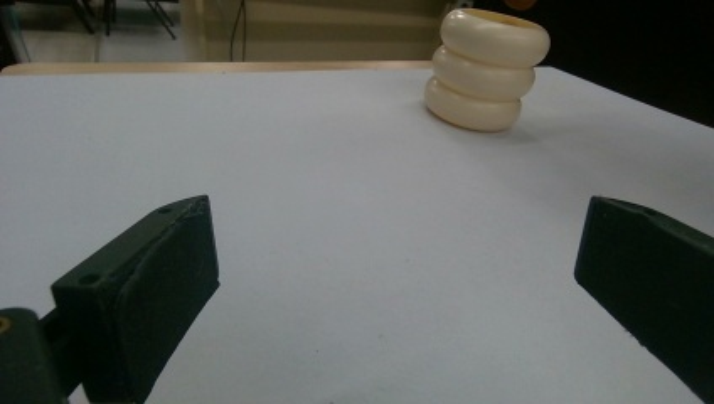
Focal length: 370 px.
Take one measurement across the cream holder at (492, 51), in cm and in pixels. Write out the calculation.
Actual span ≈ 10.0 cm
Edges: (433, 57), (532, 83)
Span in the image = √((532 - 433)² + (83 - 57)²) = 102 px
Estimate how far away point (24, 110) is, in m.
0.28
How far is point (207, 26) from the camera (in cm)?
137.9
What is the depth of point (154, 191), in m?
0.22
